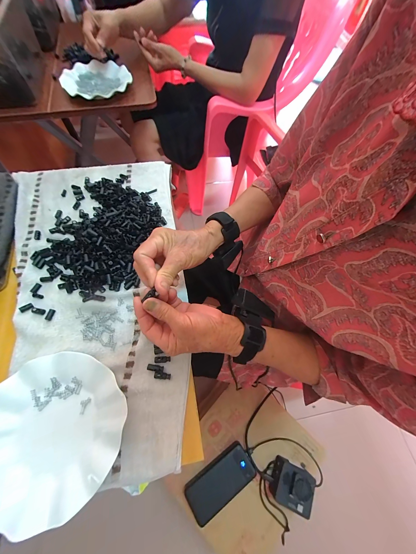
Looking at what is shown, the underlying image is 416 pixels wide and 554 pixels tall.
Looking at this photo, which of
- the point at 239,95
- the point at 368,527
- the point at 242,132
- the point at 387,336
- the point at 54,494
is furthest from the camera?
the point at 368,527

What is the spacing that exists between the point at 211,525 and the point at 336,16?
4.416 ft

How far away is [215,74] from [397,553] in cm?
204.7

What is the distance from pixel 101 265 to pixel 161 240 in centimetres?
14.8

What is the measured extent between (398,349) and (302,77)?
0.841 m

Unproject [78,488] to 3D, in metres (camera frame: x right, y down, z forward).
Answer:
(-0.154, 0.253, 0.238)

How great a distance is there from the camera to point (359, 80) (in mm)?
177

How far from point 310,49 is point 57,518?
1.224 m

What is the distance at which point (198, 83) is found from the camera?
66.3 centimetres

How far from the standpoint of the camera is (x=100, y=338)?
32.6cm

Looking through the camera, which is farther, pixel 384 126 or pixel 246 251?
pixel 246 251

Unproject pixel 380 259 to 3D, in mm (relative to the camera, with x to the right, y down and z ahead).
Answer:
(155, -16, 180)

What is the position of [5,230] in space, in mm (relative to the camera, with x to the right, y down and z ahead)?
(-391, -89, 387)

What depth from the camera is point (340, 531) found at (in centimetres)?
99.7

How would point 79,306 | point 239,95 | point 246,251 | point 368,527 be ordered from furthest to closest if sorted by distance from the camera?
point 368,527
point 239,95
point 246,251
point 79,306

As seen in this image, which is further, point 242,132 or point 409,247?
point 242,132

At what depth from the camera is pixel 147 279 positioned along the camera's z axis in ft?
0.888

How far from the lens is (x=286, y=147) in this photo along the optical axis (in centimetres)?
32.0

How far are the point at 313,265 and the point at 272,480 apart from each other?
0.527m

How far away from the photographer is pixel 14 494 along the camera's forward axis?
23.8cm

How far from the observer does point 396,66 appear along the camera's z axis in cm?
16.2

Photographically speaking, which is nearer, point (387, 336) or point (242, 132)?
point (387, 336)

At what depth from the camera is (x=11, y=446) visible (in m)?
0.259
